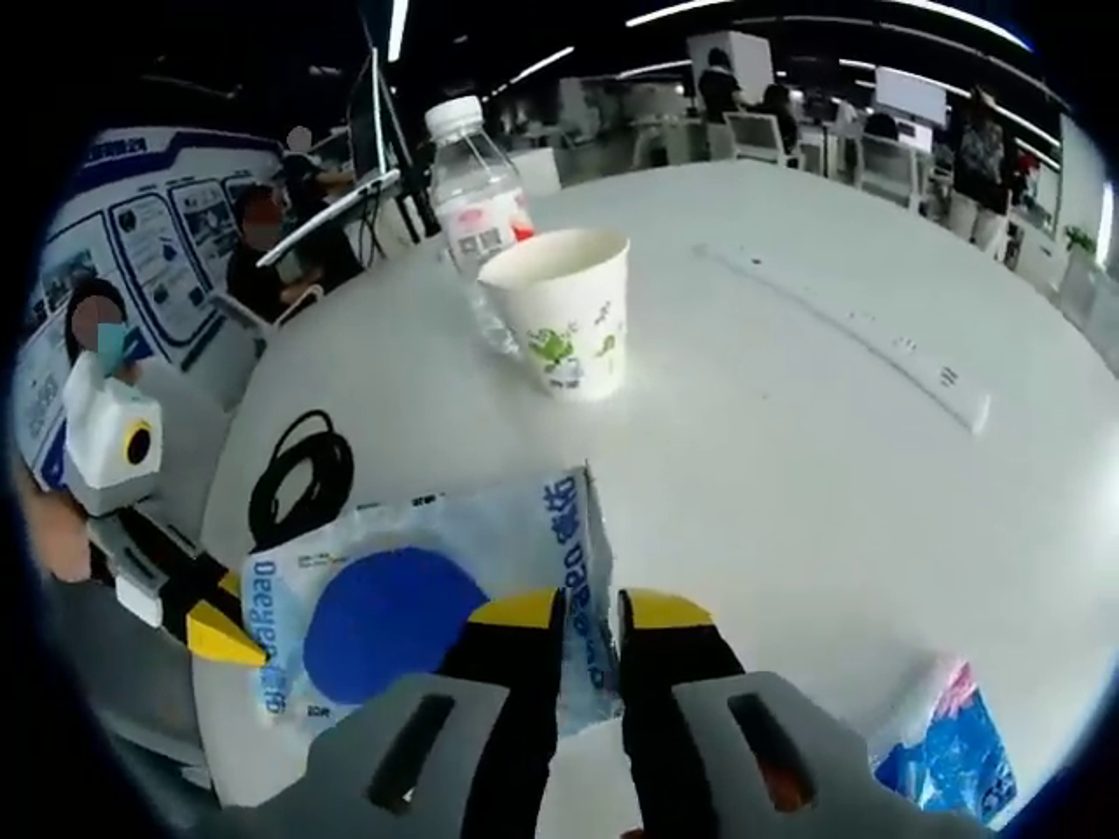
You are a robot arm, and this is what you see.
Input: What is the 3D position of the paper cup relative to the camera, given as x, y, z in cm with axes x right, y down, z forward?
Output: (-1.0, -5.0, 16.0)
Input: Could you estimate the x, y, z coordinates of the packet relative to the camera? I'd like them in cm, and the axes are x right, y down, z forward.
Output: (-2.3, 4.9, 14.8)
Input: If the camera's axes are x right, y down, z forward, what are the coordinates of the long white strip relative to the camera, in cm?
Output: (19.9, -5.2, 19.2)
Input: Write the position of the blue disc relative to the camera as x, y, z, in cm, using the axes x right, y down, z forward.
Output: (-8.5, 8.4, 12.5)
